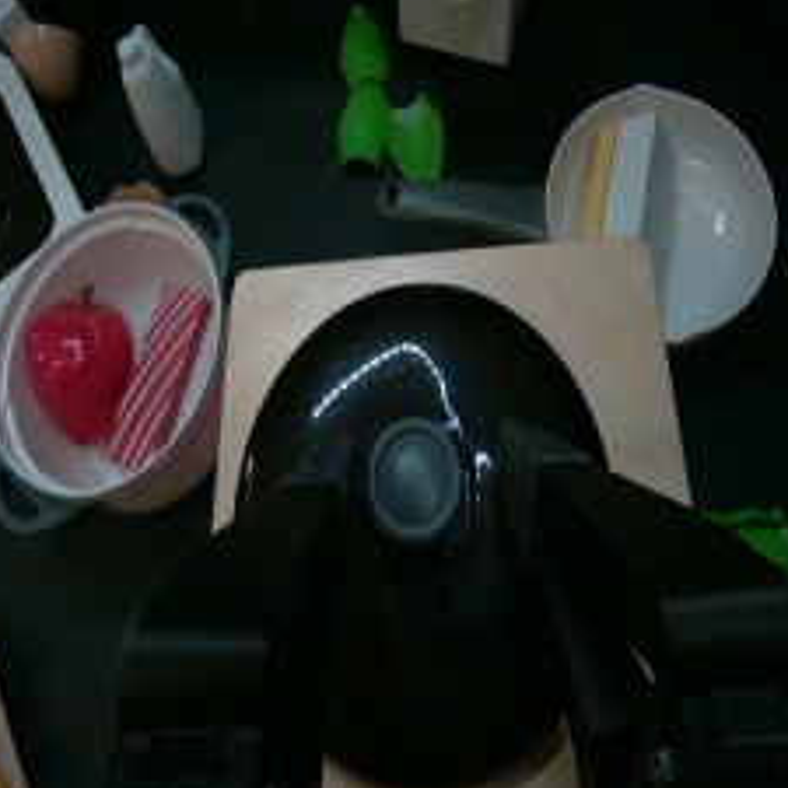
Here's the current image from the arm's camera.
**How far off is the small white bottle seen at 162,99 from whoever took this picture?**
That's 31.2 cm.

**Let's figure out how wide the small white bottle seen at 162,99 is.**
Looks like 3.3 cm.

